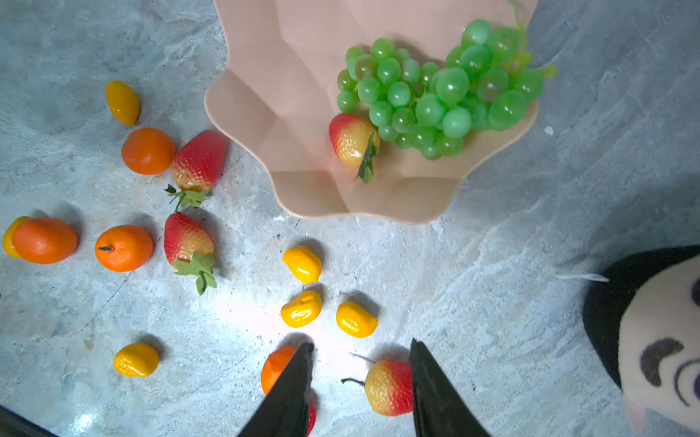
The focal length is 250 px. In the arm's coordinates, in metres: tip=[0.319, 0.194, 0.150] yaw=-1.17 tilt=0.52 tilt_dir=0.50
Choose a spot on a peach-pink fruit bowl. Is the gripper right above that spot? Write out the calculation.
Peach-pink fruit bowl: pixel (288, 76)
Where the gripper would land: (365, 280)
Gap right in the image ≈ -0.076 m
Gap up in the image ≈ 0.183 m
Image right, in the arm's axes = (cos(yaw), sin(yaw)) = (cos(-1.17), sin(-1.17)) = (0.390, -0.921)
Image up, in the arm's axes = (-sin(yaw), cos(yaw)) = (0.921, 0.390)
Move = gap right × image right + gap up × image up = -0.076 × (0.390, -0.921) + 0.183 × (0.921, 0.390) = (0.139, 0.141) m
New position = tip + move = (0.319, 0.194) + (0.139, 0.141) = (0.458, 0.335) m
Distance to move = √(0.139² + 0.141²) = 0.198 m
Lined up (within 0.02 m)? 0.198 ≥ 0.02, so no
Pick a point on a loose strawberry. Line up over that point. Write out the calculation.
Loose strawberry: pixel (388, 388)
Where the gripper would land: (365, 280)
Gap right in the image ≈ 0.020 m
Gap up in the image ≈ -0.080 m
Image right, in the arm's axes = (cos(yaw), sin(yaw)) = (cos(-1.17), sin(-1.17)) = (0.390, -0.921)
Image up, in the arm's axes = (-sin(yaw), cos(yaw)) = (0.921, 0.390)
Move = gap right × image right + gap up × image up = 0.020 × (0.390, -0.921) + (-0.080) × (0.921, 0.390) = (-0.066, -0.050) m
New position = tip + move = (0.319, 0.194) + (-0.066, -0.050) = (0.253, 0.144) m
Distance to move = √((-0.066)² + (-0.050)²) = 0.083 m
Lined up before the move (within 0.02 m)? 0.083 ≥ 0.02, so no
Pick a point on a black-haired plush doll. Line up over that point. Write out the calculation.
Black-haired plush doll: pixel (643, 322)
Where the gripper would land: (365, 280)
Gap right in the image ≈ 0.182 m
Gap up in the image ≈ -0.009 m
Image right, in the arm's axes = (cos(yaw), sin(yaw)) = (cos(-1.17), sin(-1.17)) = (0.390, -0.921)
Image up, in the arm's axes = (-sin(yaw), cos(yaw)) = (0.921, 0.390)
Move = gap right × image right + gap up × image up = 0.182 × (0.390, -0.921) + (-0.009) × (0.921, 0.390) = (0.063, -0.171) m
New position = tip + move = (0.319, 0.194) + (0.063, -0.171) = (0.382, 0.023) m
Distance to move = √(0.063² + (-0.171)²) = 0.182 m
Lined up before the move (within 0.02 m)? 0.182 ≥ 0.02, so no
